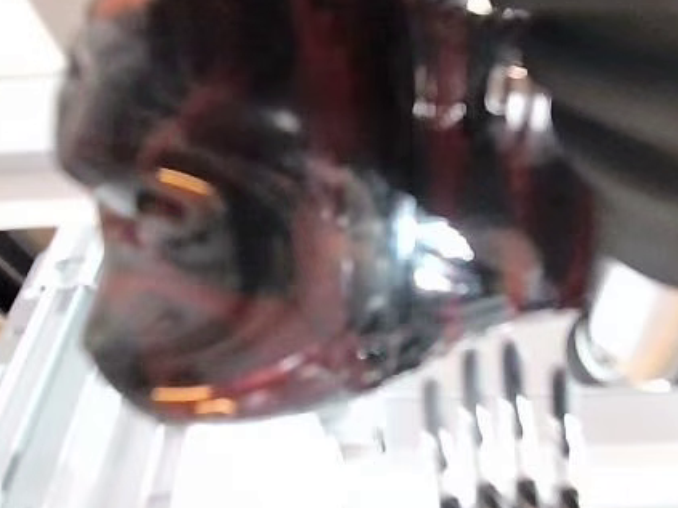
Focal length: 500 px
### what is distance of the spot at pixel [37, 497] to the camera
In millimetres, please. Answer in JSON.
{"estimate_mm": 251}

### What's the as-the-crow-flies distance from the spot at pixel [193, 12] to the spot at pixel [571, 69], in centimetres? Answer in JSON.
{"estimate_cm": 5.8}

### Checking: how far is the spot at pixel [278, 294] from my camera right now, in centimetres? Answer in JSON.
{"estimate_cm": 8.8}

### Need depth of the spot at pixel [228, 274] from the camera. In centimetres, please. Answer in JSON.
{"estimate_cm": 8.7}

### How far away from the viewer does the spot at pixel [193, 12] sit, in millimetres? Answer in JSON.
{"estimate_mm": 85}

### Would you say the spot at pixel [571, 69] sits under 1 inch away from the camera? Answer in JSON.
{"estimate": false}

